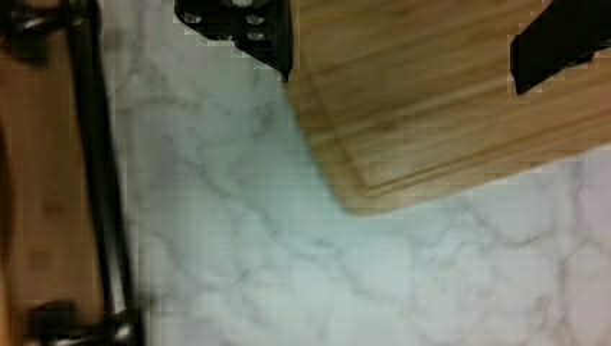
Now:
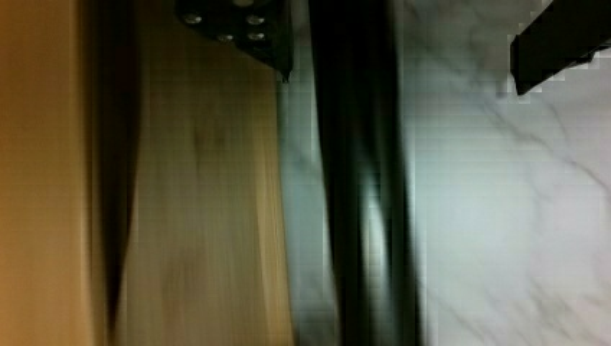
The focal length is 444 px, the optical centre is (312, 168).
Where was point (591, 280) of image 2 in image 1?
[259, 261]
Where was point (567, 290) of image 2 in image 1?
[249, 267]
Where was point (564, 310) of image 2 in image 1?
[248, 277]
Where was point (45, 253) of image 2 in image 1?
out of view
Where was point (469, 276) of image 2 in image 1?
[204, 266]
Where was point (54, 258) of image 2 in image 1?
out of view
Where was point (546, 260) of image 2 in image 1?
[239, 253]
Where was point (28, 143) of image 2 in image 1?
out of view
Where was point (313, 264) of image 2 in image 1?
hidden
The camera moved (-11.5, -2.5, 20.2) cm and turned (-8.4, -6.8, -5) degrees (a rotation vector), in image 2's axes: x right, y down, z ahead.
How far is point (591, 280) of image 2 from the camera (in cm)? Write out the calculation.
Same point in image 1: (259, 261)
Lens distortion: small
Corrected for the turn = (259, 261) rotated by (8.4, 6.8, 5) degrees = (308, 192)
Disparity in x = 308 − 591 = -283 px
Pixels from centre = 308 − 312 = -4 px
Depth = (focal length × move right − pixels from centre × move ahead) / disparity = (444 × (-11.5) − (-4) × 20.2) / (-283) = (-5106 − (-80.8)) / (-283) = -5025.2 / (-283) = 17.8 cm
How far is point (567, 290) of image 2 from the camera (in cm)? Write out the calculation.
Same point in image 1: (249, 267)
Lens distortion: small
Corrected for the turn = (249, 267) rotated by (8.4, 6.8, 5) degrees = (298, 196)
Disparity in x = 298 − 567 = -269 px
Pixels from centre = 298 − 312 = -14 px
Depth = (focal length × move right − pixels from centre × move ahead) / disparity = (444 × (-11.5) − (-14) × 20.2) / (-269) = (-5106 − (-282.8)) / (-269) = -4823.2 / (-269) = 17.9 cm
